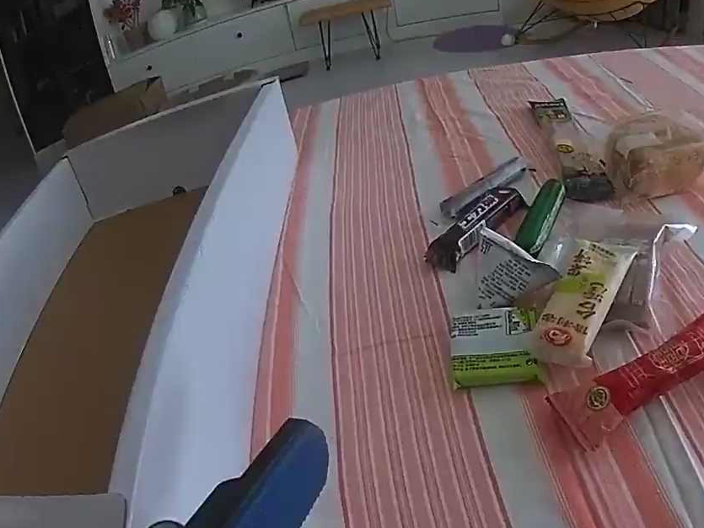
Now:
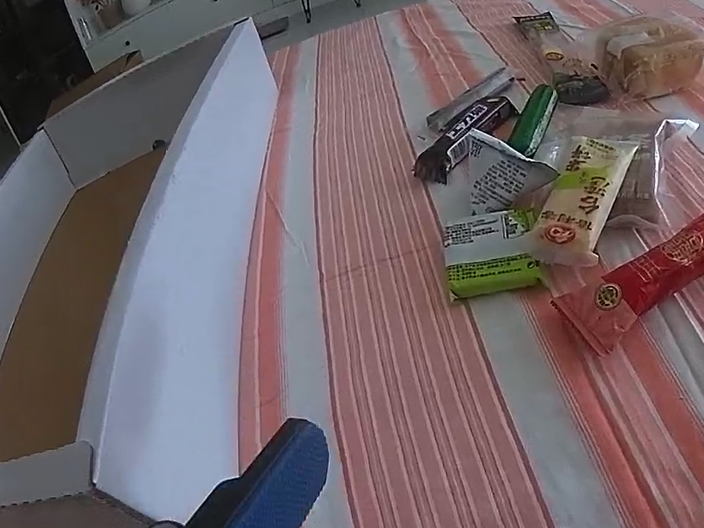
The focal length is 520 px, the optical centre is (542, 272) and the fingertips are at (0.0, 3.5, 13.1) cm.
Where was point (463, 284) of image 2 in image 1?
[466, 374]
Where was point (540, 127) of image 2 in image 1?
[546, 224]
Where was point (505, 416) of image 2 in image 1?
[497, 500]
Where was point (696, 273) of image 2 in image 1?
[681, 379]
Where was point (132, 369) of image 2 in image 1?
[162, 430]
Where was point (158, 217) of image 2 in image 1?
[186, 285]
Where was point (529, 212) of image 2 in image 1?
[531, 311]
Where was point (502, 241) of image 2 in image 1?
[505, 337]
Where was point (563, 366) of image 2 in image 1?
[553, 459]
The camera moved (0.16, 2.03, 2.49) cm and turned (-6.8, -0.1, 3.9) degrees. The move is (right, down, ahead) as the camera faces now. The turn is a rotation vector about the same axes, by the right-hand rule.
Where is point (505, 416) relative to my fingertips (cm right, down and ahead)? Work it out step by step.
Same point in image 1: (497, 500)
Lens distortion: too large to triangulate
Depth by eye ≈ 23.2 cm
Right of the camera ≈ -1.7 cm
Down from the camera ≈ 6.6 cm
From the fingertips = (right, down, depth) - fingertips = (-1.7, 6.6, 23.2) - (0.0, 3.5, 13.1) = (-1.7, 3.1, 10.1) cm
Would the fingertips close on that exact spot? no
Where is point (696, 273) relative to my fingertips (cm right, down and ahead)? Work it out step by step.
Same point in image 1: (681, 379)
Lens distortion: too large to triangulate
Depth by eye ≈ 25.5 cm
Right of the camera ≈ 7.8 cm
Down from the camera ≈ 0.1 cm
From the fingertips = (right, down, depth) - fingertips = (7.8, 0.1, 25.5) - (0.0, 3.5, 13.1) = (7.8, -3.4, 12.4) cm
Would the fingertips close on that exact spot? no
